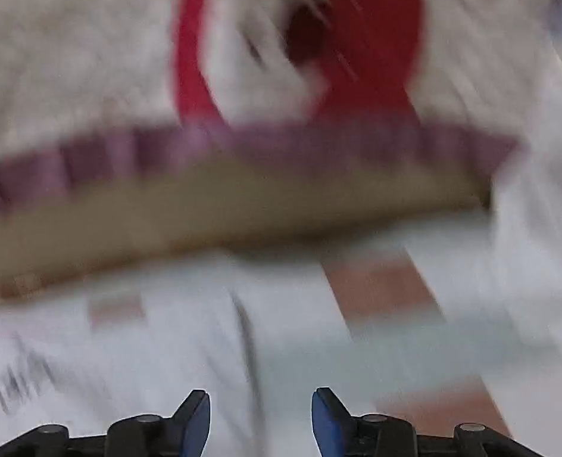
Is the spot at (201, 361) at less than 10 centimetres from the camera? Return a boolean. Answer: false
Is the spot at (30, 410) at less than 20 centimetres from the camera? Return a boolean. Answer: false
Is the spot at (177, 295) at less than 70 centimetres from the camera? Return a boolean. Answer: true
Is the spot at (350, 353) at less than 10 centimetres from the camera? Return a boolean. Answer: false
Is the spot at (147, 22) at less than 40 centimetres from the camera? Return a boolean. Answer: true
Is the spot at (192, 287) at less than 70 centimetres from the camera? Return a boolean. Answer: true
